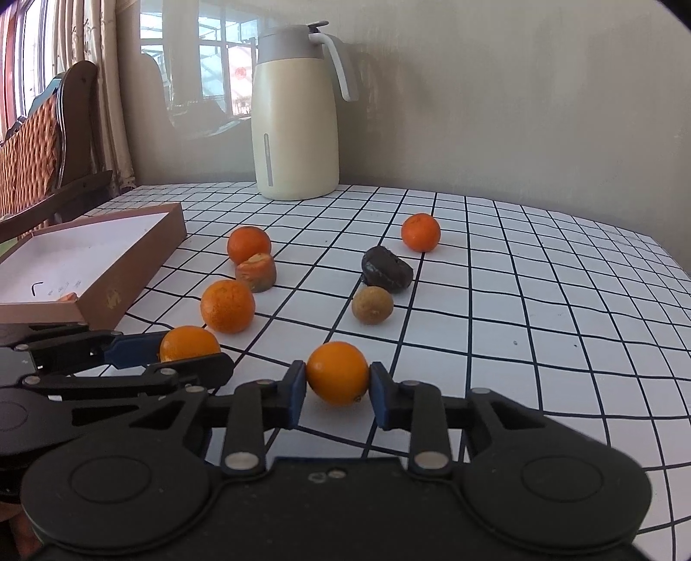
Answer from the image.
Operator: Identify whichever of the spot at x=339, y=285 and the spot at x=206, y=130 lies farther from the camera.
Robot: the spot at x=206, y=130
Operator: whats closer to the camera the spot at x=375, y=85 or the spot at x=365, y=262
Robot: the spot at x=365, y=262
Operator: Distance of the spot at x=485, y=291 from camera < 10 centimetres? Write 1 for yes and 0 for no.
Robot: 0
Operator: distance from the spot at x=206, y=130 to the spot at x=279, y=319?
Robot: 57.3 centimetres
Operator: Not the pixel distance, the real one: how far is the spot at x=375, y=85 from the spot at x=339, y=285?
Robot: 38.8 centimetres
